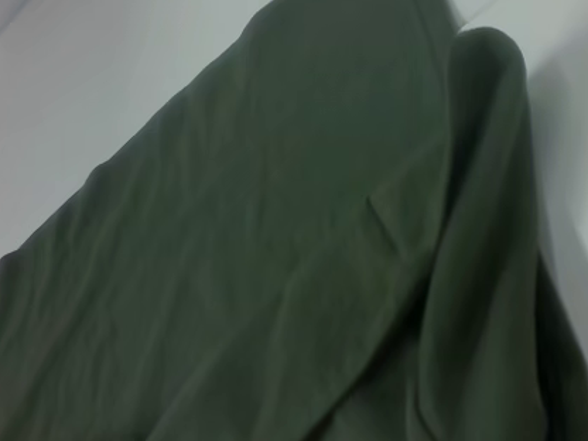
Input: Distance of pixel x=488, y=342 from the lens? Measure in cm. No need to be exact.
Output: 25 cm
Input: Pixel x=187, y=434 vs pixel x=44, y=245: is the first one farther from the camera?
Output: No
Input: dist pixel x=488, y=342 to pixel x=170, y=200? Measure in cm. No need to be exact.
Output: 28 cm
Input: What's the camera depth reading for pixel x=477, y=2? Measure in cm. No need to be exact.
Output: 36 cm
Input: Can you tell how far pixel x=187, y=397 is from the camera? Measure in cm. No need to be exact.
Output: 38 cm
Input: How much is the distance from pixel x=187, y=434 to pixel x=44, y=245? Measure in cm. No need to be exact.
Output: 29 cm
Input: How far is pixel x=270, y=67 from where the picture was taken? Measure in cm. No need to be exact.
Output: 48 cm
